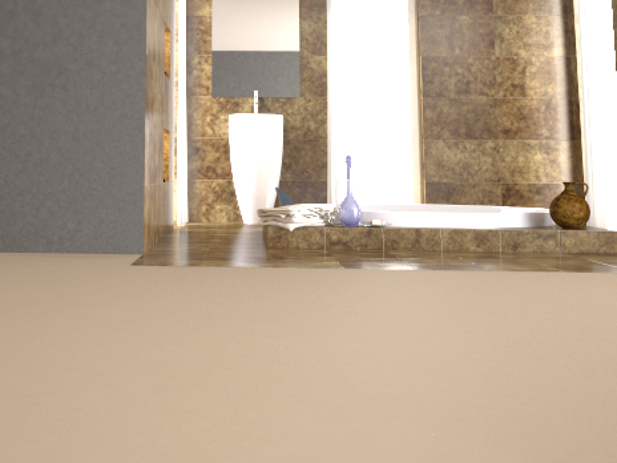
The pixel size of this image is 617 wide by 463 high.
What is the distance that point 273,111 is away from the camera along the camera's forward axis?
396 inches

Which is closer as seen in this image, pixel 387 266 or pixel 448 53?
pixel 387 266

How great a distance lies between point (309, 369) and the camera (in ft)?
9.25

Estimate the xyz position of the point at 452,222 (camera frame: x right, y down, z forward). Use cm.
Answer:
(84, -7, 710)

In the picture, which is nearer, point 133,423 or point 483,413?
point 133,423

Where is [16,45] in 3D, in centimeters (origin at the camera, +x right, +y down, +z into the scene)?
(-159, -98, 617)

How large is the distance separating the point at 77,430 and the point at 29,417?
14cm

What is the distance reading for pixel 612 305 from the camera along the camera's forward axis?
14.1 feet

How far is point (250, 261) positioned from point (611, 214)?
4.29 meters

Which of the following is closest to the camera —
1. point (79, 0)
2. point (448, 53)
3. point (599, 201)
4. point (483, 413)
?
point (483, 413)

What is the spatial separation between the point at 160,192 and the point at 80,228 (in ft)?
4.06

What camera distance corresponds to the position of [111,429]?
2136mm

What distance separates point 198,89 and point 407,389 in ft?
25.1

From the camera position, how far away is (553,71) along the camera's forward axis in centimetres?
1018

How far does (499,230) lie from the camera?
275 inches

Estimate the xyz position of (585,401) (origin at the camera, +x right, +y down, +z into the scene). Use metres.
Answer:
(0.55, 0.32, 2.54)

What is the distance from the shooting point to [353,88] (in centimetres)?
1006

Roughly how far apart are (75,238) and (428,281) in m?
2.10

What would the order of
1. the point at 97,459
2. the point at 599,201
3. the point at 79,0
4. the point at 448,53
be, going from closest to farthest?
the point at 97,459 → the point at 79,0 → the point at 599,201 → the point at 448,53

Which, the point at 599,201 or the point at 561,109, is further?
the point at 561,109

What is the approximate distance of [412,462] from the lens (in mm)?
1984

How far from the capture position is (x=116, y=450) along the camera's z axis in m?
1.99

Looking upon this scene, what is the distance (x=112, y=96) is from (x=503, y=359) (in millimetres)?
3659
